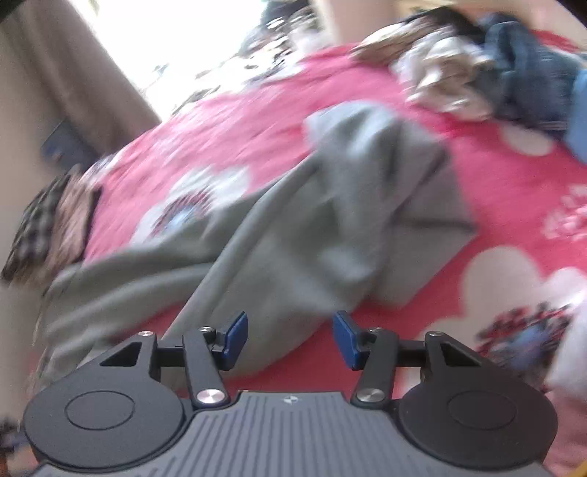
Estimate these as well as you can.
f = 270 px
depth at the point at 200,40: 171.8 centimeters
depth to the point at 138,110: 132.5 centimeters
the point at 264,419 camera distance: 5.2 centimeters
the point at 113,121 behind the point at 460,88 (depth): 102.8 centimeters
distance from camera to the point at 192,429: 4.6 centimeters
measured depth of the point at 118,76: 112.1 centimeters
